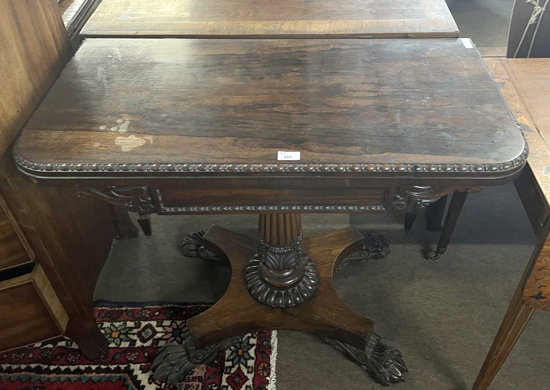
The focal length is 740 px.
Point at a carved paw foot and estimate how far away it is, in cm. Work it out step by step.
Pixel: (183, 358)
Opposite edges: (151, 370), (238, 337)
Size in the image = √((238 - 151)² + (370 - 337)²) = 93 px
Physical size ≈ 20.3 cm
Depth = focal length × physical size / size in the image = 740 × 20.3 / 93 = 161.5 cm
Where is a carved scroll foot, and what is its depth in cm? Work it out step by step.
Pixel: (374, 358)
Opposite edges: (322, 336), (407, 372)
Size in the image = √((407 - 322)² + (372 - 336)²) = 92 px
Physical size ≈ 20.0 cm
Depth = focal length × physical size / size in the image = 740 × 20.0 / 92 = 160.9 cm
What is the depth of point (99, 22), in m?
1.594
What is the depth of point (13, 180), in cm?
128.6
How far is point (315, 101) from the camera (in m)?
1.324
